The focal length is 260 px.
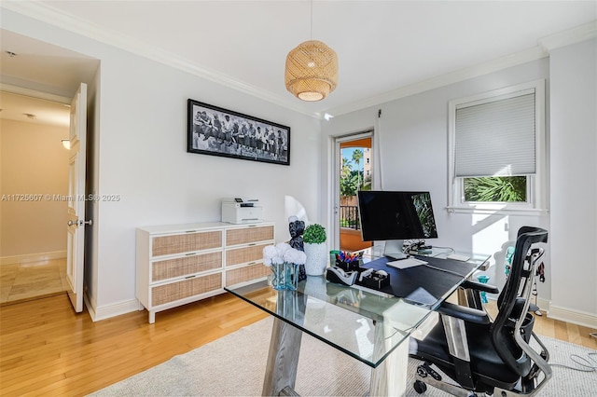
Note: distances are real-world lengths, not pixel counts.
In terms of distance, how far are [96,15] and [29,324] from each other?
2.71 m

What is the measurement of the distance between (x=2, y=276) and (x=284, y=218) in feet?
13.0

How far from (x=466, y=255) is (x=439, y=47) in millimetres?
2018

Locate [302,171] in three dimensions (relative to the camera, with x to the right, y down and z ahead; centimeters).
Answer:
(7, -44, 432)

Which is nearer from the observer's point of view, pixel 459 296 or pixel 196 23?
pixel 459 296

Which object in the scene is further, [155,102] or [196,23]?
[155,102]

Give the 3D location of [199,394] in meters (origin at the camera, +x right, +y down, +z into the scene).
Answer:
(-0.57, 1.13, 1.51)

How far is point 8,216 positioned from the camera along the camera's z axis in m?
4.36

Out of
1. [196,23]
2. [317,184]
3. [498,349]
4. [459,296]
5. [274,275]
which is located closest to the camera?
[498,349]

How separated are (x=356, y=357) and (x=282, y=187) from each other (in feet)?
10.5

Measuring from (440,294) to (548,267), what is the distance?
7.12 feet

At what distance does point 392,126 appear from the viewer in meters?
3.68

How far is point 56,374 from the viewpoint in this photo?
5.55 ft

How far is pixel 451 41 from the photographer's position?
2.51 meters

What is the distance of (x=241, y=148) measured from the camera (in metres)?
3.42

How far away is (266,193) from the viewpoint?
377 centimetres

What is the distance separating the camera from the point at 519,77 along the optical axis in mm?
2727

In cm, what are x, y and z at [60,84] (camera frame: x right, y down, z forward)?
(-269, -129, 297)

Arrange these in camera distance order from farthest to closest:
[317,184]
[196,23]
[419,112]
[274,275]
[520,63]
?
[317,184], [419,112], [520,63], [196,23], [274,275]

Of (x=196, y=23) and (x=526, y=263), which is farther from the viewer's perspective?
(x=196, y=23)

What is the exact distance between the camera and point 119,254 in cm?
254

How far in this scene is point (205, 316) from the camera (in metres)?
2.52

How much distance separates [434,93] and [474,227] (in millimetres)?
1706
